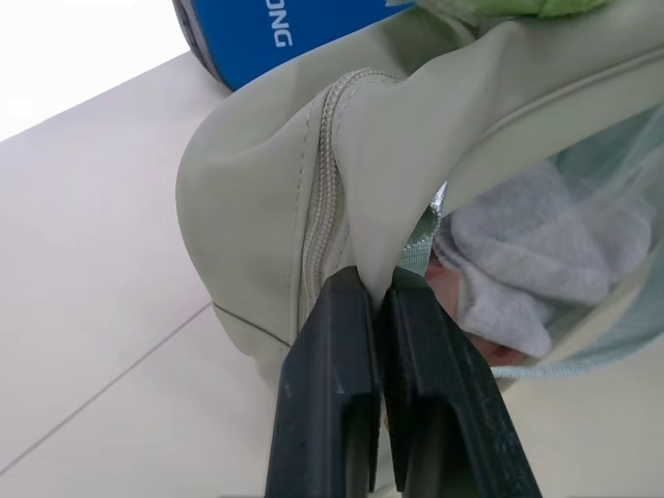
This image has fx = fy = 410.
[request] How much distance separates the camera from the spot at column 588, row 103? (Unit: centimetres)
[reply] 10.5
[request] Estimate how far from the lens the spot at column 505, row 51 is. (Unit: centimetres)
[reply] 9.8
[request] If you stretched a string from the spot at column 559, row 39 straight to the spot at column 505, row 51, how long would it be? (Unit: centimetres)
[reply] 1.5
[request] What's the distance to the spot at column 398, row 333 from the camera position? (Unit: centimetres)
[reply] 6.9
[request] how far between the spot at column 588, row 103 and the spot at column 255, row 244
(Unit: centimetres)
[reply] 10.0
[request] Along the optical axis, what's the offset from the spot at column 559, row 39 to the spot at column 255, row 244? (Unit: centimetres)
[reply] 2.6
